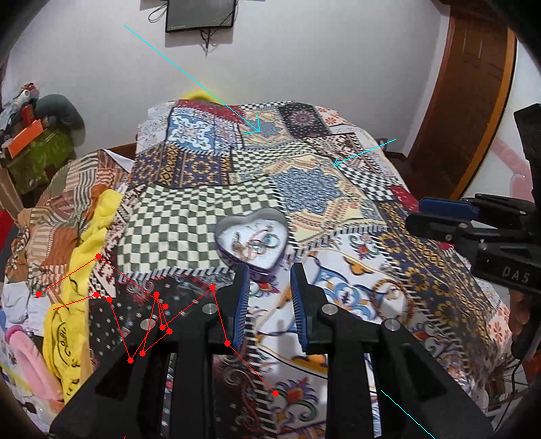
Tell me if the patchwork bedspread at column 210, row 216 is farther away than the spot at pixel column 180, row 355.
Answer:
yes
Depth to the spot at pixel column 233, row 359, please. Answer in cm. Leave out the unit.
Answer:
17.1
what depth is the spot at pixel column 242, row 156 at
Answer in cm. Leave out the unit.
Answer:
50.7
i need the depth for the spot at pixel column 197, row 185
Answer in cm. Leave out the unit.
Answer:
39.4
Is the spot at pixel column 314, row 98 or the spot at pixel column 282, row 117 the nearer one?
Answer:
spot at pixel column 282, row 117
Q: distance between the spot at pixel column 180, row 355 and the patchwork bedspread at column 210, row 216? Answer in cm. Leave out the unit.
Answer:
27.3
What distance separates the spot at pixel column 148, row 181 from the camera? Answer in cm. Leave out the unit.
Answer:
38.0
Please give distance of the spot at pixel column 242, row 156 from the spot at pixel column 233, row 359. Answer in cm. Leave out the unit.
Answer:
45.0
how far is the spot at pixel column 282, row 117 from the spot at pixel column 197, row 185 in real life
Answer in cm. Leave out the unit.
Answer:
48.7
